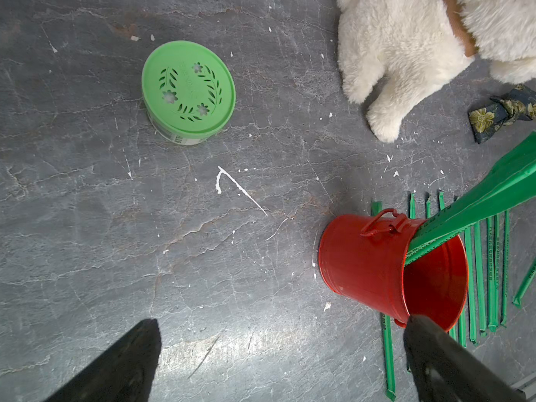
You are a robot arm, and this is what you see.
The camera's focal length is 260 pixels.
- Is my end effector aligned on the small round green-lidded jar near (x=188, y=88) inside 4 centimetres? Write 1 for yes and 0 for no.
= 0
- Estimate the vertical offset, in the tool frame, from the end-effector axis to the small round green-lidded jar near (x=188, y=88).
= up 6.4 centimetres
